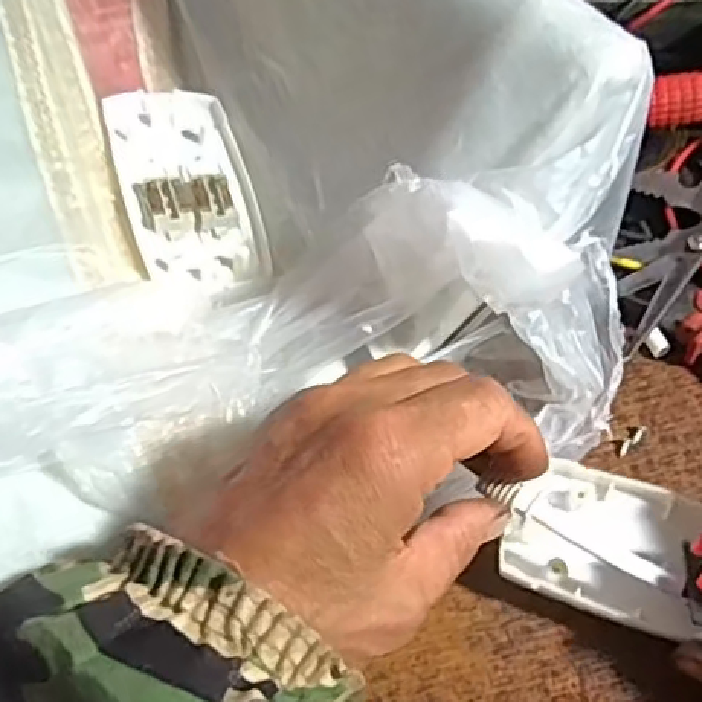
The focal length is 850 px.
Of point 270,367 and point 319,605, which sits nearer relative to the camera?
point 319,605

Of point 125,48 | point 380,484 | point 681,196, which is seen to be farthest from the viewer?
point 125,48

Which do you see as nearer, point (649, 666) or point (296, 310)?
point (649, 666)

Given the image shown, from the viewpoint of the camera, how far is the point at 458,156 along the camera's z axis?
1.070 feet

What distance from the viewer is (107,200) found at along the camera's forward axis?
0.378 m

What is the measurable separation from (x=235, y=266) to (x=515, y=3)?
5.91 inches

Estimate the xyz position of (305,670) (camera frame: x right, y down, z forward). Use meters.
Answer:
(-0.012, 0.090, 0.229)

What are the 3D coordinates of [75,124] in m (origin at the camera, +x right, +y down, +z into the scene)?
(-0.115, -0.093, 0.394)

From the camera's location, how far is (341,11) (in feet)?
1.185

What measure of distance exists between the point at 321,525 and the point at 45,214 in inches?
7.60

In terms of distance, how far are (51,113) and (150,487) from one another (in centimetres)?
18.0

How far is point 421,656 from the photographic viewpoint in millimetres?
304

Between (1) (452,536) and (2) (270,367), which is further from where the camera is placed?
(2) (270,367)

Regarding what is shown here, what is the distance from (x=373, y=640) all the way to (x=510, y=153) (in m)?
0.181

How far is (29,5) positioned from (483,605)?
32.7 cm

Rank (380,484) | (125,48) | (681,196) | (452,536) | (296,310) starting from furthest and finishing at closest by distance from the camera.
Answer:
(125,48), (681,196), (296,310), (452,536), (380,484)

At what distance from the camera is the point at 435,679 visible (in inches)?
11.74

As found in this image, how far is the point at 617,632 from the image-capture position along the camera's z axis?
0.969 ft

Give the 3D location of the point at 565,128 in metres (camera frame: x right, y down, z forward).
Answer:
(0.077, -0.077, 0.311)

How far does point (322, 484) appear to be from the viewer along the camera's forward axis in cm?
23.4

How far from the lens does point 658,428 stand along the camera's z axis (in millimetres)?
349

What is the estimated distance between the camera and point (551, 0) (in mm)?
313

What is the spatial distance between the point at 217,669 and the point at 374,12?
0.253m
